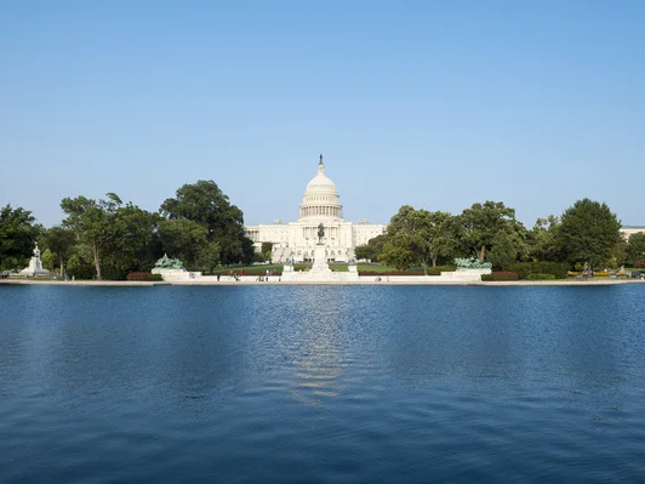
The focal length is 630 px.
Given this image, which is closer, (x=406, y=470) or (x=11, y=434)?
(x=406, y=470)

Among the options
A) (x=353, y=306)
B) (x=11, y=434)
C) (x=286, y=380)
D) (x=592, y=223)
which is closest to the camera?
(x=11, y=434)

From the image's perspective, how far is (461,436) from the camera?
13.8m

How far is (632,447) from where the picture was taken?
13.2 meters

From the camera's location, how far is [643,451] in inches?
510

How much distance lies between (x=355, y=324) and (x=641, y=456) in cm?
2025

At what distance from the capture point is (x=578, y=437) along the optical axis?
1381cm

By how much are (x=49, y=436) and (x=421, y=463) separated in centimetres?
808

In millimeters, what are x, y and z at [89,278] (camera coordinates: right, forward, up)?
(-27358, 74323, -4271)

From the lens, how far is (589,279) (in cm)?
7368

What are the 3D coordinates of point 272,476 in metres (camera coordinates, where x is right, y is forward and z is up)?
(-0.92, 11.60, -4.28)

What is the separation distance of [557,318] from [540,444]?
76.5 ft

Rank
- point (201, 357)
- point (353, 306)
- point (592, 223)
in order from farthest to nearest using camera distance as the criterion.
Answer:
point (592, 223), point (353, 306), point (201, 357)

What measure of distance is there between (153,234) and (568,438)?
7076 centimetres

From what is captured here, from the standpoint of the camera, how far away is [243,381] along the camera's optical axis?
19.0 meters

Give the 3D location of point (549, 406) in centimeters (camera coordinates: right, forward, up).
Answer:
(580, 1620, -421)

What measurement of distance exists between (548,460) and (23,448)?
10.7 metres

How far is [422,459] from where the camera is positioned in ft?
40.8

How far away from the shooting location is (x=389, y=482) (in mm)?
11314

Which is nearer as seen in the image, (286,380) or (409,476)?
(409,476)

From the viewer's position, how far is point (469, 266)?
239ft

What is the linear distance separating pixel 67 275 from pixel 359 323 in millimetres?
56327

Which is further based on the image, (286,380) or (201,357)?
(201,357)
